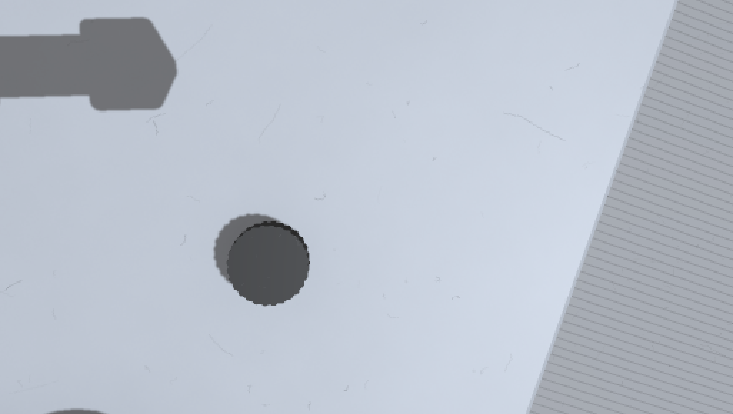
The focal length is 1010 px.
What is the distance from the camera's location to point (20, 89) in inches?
15.94

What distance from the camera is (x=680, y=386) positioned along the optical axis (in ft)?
4.615

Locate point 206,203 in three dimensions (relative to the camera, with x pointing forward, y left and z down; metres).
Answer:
(0.412, 0.063, -0.001)

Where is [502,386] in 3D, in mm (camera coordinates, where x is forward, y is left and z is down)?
(423, -57, 76)

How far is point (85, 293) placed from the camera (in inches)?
16.25

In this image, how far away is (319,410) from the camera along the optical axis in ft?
1.381

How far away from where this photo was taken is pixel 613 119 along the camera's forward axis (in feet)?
1.364

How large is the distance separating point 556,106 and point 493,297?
0.275 feet

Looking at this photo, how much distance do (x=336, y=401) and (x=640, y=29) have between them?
7.86 inches

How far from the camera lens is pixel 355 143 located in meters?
0.412

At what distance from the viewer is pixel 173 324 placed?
0.415 m

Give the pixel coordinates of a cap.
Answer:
(269, 263)

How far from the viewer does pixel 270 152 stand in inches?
16.18

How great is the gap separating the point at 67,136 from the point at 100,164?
1.6cm
